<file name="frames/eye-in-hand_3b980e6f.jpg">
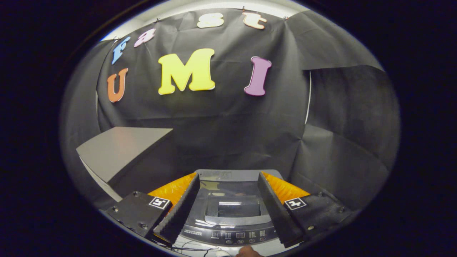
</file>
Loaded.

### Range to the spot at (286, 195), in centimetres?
8.3cm, roughly.

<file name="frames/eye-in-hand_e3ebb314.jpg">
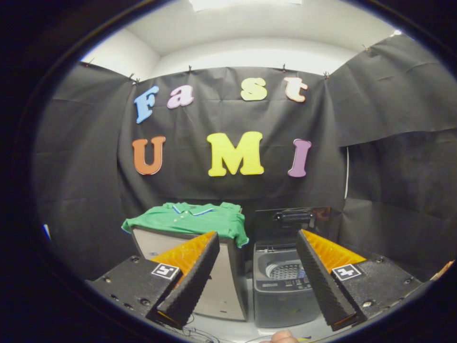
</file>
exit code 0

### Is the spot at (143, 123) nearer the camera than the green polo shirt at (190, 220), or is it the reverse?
the green polo shirt at (190, 220)

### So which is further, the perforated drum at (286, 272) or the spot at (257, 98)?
Farther: the spot at (257, 98)

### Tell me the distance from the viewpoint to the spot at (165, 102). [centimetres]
98.2cm.

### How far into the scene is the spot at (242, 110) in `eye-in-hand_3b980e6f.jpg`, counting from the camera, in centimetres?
The camera is 70.6cm from the spot at (242, 110) in `eye-in-hand_3b980e6f.jpg`.

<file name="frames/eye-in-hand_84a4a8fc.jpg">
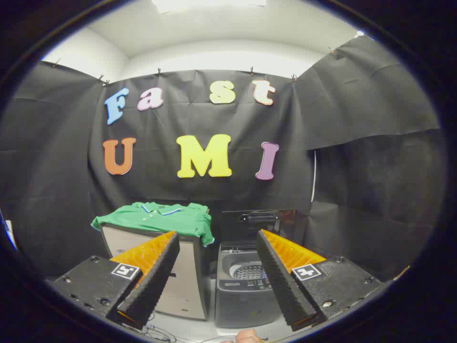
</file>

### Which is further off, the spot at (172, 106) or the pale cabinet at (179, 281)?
the spot at (172, 106)

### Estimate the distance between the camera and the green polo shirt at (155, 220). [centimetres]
Its depth is about 44.8cm.

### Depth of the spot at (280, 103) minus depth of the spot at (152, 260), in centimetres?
Roughly 94.0cm farther from the camera.

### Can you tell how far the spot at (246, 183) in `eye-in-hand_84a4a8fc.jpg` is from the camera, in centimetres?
Close to 102.6cm.

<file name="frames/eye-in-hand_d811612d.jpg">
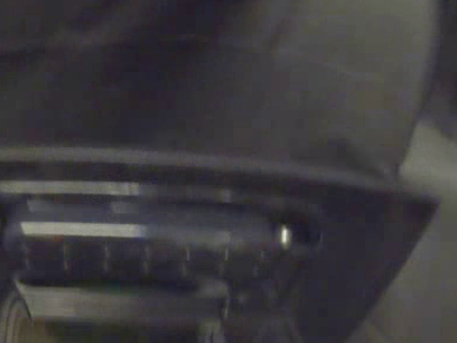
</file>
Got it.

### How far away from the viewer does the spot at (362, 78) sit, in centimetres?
Its depth is about 55.0cm.

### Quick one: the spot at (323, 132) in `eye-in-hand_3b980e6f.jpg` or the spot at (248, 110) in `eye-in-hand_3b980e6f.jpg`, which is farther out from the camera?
The spot at (248, 110) in `eye-in-hand_3b980e6f.jpg` is the more distant one.

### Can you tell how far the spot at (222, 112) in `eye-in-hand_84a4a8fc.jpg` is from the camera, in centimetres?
Depth: 97.8cm.

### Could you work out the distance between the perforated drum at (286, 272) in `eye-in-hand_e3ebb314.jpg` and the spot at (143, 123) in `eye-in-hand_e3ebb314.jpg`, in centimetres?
My estimate is 139.5cm.

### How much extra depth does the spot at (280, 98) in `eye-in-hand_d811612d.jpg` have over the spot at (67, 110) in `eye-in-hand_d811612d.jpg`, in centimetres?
8.9cm, approximately.

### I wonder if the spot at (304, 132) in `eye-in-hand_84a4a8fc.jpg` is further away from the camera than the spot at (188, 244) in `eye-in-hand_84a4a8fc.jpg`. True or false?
true

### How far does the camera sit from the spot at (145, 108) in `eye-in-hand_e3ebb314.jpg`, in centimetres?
The depth is 99.7cm.

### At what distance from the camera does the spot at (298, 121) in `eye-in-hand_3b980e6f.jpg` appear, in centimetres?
Roughly 62.8cm from the viewpoint.

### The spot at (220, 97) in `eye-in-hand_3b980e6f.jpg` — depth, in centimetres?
The camera is 64.6cm from the spot at (220, 97) in `eye-in-hand_3b980e6f.jpg`.

